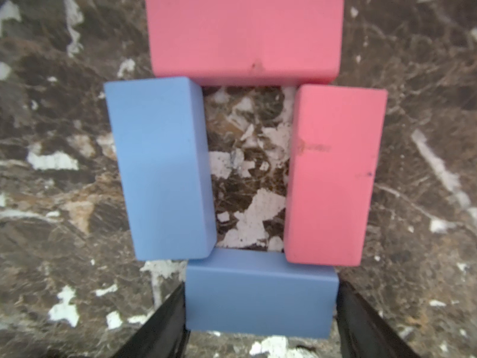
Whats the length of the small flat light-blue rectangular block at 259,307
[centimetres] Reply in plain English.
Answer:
Physically, the small flat light-blue rectangular block at 259,307 is about 5.9 centimetres in length.
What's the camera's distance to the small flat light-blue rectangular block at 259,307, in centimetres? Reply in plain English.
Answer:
The camera sees the small flat light-blue rectangular block at 259,307 at a depth of 7.9 centimetres.
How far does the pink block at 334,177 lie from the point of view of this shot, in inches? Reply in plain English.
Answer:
From the lens, the pink block at 334,177 is about 2.8 inches away.
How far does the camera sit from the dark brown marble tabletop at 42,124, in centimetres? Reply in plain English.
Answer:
From the viewpoint of this photo, the dark brown marble tabletop at 42,124 is 8.2 centimetres away.
